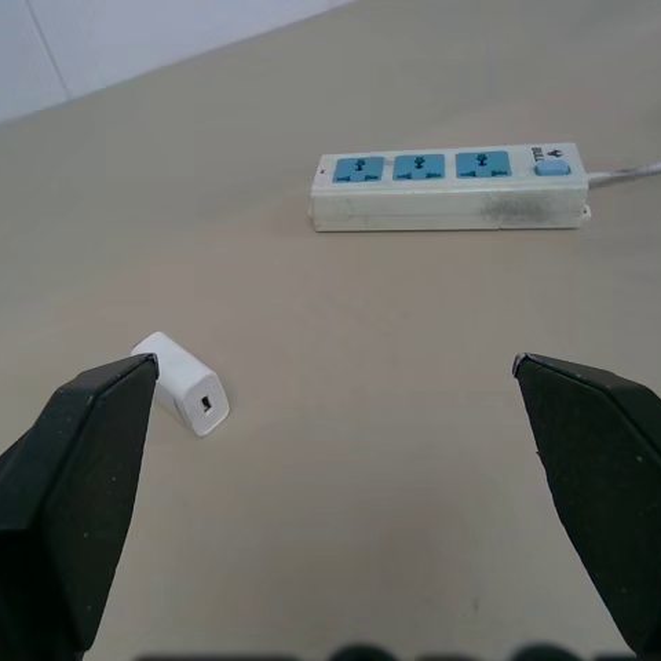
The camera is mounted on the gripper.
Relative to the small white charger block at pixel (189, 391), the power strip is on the right in the image.
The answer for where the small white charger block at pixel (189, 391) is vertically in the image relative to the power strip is down.
